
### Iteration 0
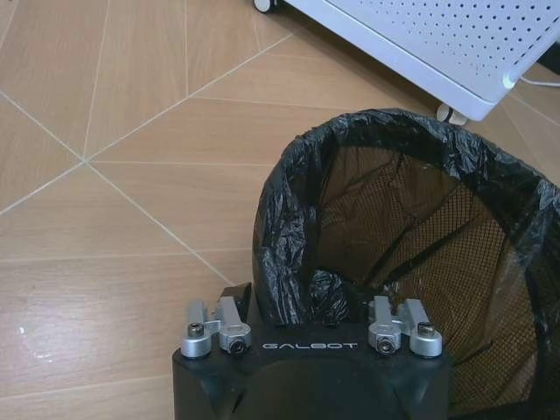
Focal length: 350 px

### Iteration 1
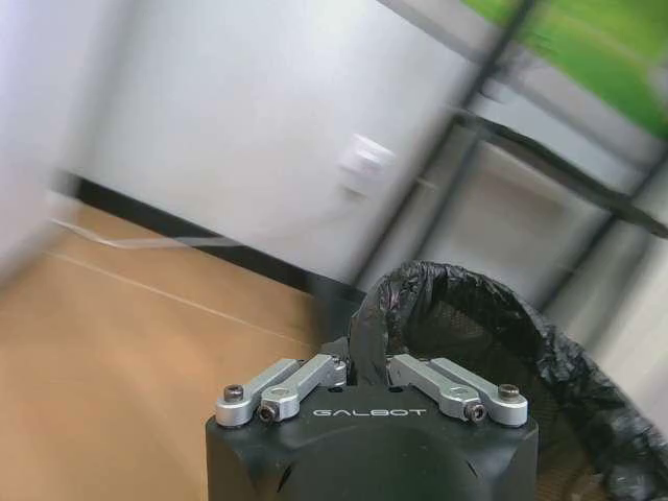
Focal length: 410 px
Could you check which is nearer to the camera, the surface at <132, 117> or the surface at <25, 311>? surface at <25, 311>
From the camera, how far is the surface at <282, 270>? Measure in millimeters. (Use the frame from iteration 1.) 1096
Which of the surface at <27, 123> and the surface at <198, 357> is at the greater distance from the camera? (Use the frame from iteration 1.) surface at <198, 357>
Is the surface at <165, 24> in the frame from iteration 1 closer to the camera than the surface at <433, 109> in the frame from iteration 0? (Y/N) N
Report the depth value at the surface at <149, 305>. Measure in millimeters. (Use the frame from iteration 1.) 784
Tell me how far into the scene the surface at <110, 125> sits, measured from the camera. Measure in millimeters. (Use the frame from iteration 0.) 531
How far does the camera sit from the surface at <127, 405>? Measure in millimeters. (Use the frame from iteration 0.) 352
